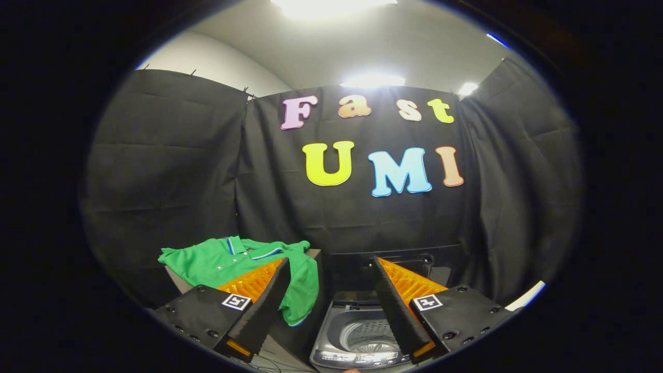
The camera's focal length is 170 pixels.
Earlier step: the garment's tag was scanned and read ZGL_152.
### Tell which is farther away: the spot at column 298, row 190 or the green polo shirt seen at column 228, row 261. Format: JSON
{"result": "spot at column 298, row 190"}

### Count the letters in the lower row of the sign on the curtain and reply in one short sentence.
There are four letters in the lower row.

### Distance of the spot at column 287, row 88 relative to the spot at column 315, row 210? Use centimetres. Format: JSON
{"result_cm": 275.6}

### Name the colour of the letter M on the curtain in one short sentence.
The letter M is blue.

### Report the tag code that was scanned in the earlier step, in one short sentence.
The scanned tag code was ZGL_152.

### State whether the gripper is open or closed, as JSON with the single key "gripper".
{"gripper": "open"}

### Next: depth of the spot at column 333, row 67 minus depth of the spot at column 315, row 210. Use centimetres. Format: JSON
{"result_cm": 93.7}

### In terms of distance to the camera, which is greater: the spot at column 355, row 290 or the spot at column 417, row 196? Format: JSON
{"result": "spot at column 417, row 196"}

